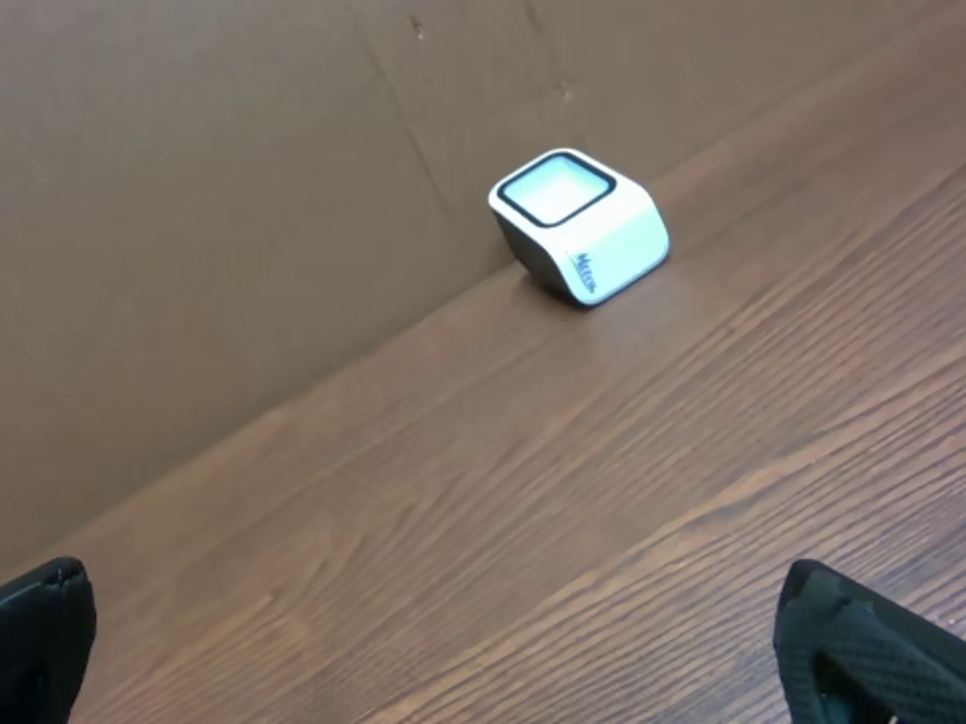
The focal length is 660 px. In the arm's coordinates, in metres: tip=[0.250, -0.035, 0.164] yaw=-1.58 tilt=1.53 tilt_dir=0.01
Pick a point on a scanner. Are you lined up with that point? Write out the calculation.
Scanner: at (578, 224)
Spot straight below the gripper: below the image
Error right in the image ≈ 0.073 m
Error up in the image ≈ 0.407 m
Image right, in the arm's axes = (cos(yaw), sin(yaw)) = (cos(-1.58), sin(-1.58)) = (-0.009, -1.000)
Image up, in the arm's axes = (-sin(yaw), cos(yaw)) = (1.000, -0.009)
Move = error right × image right + error up × image up = 0.073 × (-0.009, -1.000) + 0.407 × (1.000, -0.009) = (0.406, -0.077) m
Goal = tip + move = (0.250, -0.035) + (0.406, -0.077) = (0.656, -0.112) m
Length of the move = √(0.406² + (-0.077)²) = 0.413 m
Lined up (within 0.02 m)? 0.413 ≥ 0.02, so no
